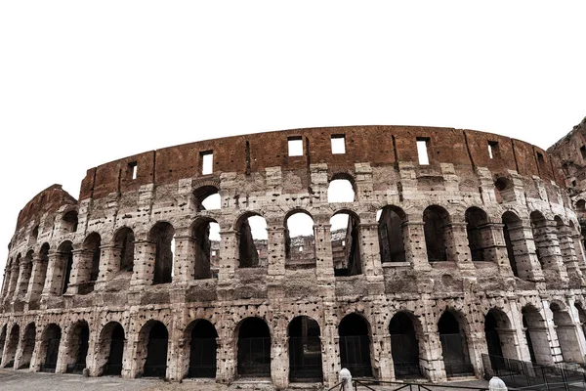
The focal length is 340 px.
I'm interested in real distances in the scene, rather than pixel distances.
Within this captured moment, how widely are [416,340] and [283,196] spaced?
761 centimetres

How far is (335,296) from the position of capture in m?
12.3

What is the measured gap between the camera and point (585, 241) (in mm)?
21062

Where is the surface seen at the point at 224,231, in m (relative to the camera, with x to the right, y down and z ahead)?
(-2.78, 1.44, 13.56)

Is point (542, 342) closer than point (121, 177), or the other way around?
point (542, 342)

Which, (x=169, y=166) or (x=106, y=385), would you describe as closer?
(x=106, y=385)

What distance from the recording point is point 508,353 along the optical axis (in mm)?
12711

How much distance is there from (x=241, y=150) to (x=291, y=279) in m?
5.97

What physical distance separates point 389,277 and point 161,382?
9.16 m

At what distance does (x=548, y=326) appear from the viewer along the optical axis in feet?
43.1

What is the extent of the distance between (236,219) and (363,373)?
7.44 meters

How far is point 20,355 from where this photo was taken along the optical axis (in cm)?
1625

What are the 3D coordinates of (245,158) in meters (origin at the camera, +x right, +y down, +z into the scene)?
(-2.06, -1.59, 14.59)

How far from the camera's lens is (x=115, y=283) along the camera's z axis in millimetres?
14367

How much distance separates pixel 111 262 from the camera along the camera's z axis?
591 inches

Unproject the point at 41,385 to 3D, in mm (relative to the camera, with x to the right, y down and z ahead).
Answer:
(-9257, 6992, 12359)

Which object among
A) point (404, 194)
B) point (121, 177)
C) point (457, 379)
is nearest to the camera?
point (457, 379)

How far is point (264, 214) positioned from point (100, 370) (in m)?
9.20

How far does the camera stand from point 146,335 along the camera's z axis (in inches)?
535

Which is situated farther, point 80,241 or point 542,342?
point 80,241

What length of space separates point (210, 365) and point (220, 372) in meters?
0.98

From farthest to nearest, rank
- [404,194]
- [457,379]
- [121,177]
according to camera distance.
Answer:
1. [121,177]
2. [404,194]
3. [457,379]

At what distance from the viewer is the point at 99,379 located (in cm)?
1287
